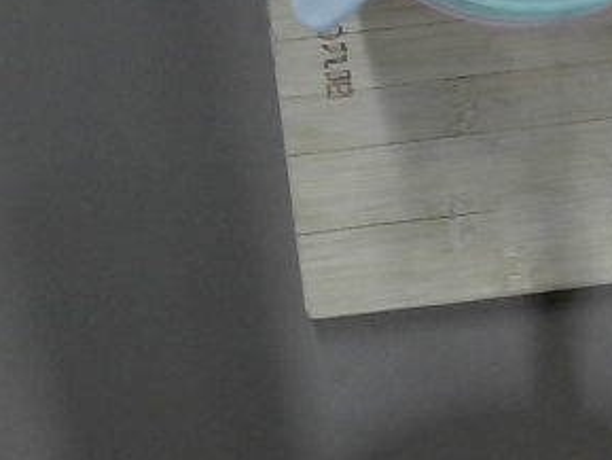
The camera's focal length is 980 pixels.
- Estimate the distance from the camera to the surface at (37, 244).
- 0.410 m
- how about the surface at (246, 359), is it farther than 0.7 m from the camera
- No
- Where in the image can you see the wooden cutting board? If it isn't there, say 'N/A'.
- (606, 181)
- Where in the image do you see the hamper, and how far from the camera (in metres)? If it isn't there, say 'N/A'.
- N/A
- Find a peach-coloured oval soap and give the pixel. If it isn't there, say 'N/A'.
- N/A
